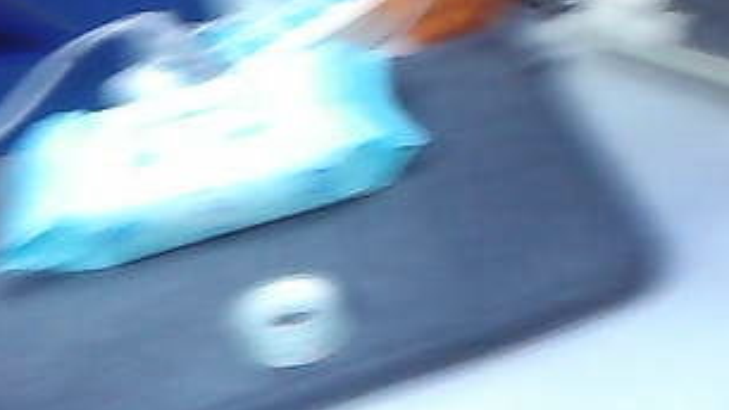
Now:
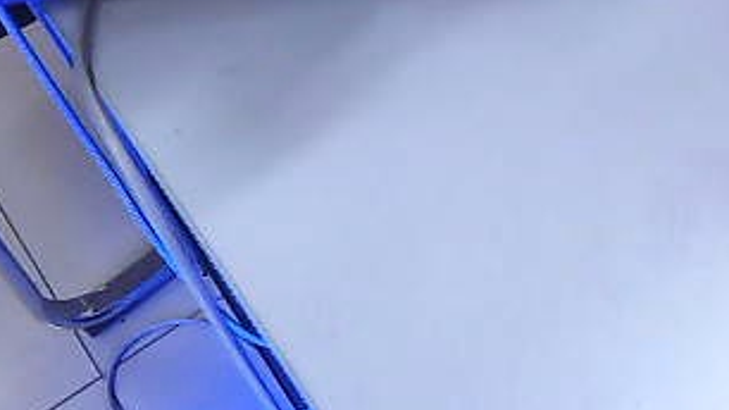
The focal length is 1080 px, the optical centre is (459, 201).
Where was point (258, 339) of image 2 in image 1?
out of view
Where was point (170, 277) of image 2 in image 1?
out of view
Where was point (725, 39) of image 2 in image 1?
out of view
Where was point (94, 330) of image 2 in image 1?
out of view
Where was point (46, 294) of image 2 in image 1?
out of view
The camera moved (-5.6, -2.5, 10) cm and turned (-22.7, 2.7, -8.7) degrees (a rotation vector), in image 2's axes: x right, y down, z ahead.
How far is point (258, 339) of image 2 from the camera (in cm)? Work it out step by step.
Match in image 1: out of view, so can't triangulate
Depth by eye ≈ 34.5 cm
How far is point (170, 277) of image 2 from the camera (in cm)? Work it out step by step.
Match in image 1: out of view, so can't triangulate
Depth by eye ≈ 125.6 cm
